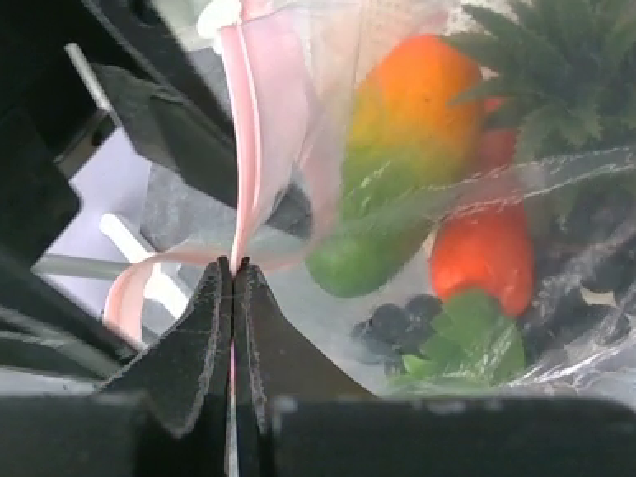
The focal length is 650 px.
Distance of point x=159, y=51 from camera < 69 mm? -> no
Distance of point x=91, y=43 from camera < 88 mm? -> no
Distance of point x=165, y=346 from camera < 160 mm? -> yes
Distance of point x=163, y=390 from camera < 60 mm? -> no
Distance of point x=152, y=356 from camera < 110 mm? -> yes
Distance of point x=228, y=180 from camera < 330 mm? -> yes
